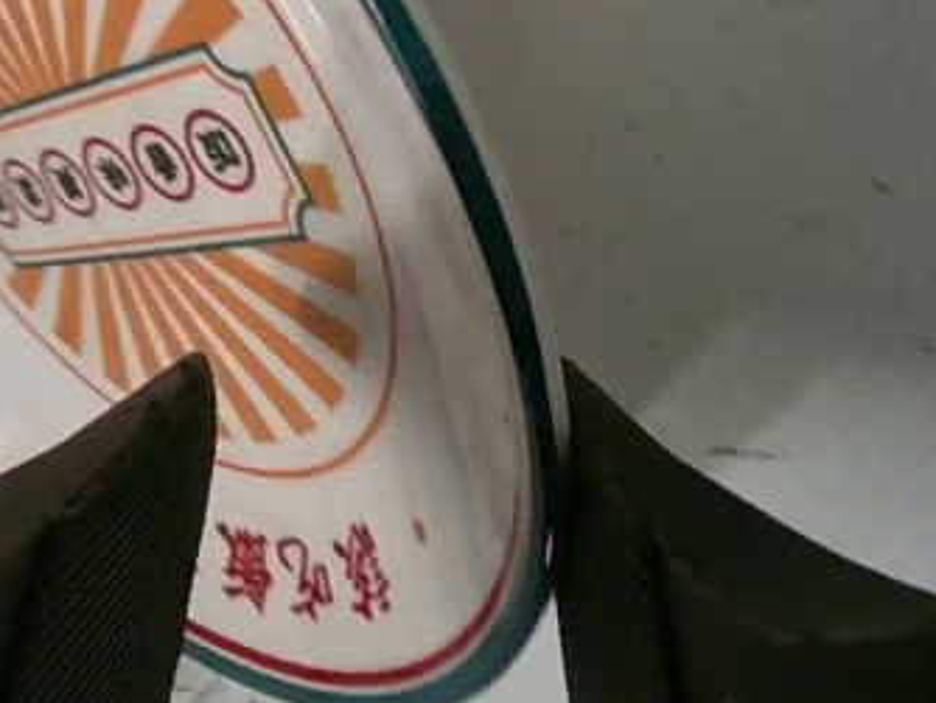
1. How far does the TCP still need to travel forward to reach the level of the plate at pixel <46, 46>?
approximately 4.6 centimeters
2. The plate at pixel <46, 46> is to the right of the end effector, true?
no
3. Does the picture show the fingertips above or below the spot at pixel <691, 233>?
below
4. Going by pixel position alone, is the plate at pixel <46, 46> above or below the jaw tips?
above
